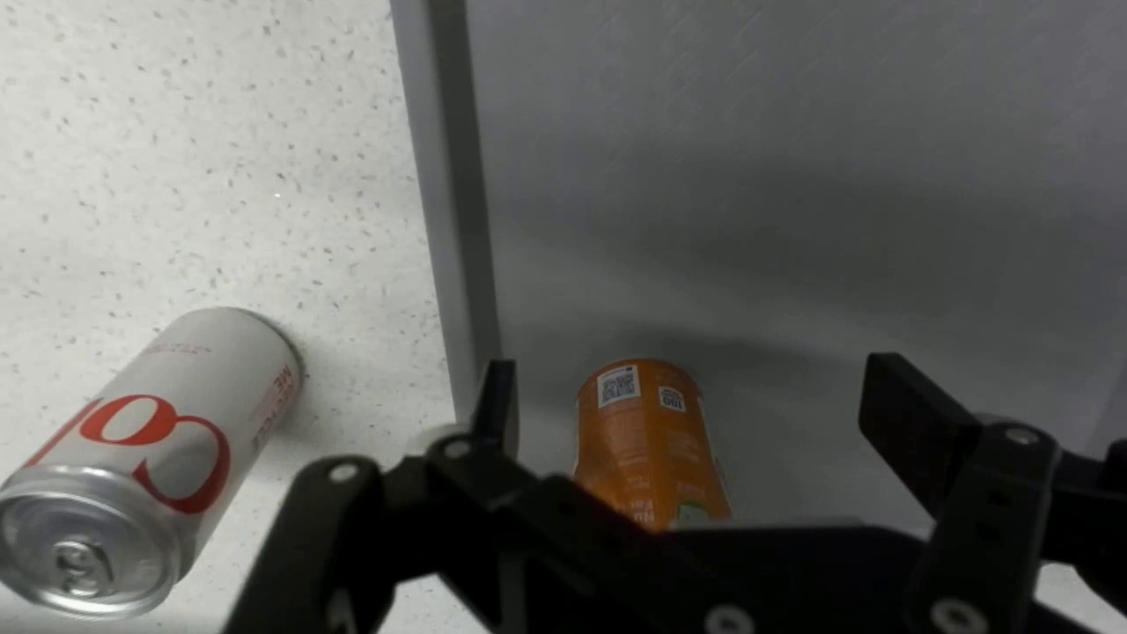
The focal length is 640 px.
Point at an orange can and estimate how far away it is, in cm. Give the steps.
Pixel: (646, 432)
Opposite edges: (575, 466), (706, 431)
Size in the image = √((706 - 575)² + (466 - 431)²) = 136 px
Physical size ≈ 5.1 cm
Distance = focal length · physical size / size in the image = 640 · 5.1 / 136 = 24.0 cm
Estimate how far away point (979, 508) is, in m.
0.09
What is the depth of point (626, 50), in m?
0.21
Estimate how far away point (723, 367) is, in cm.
27.6
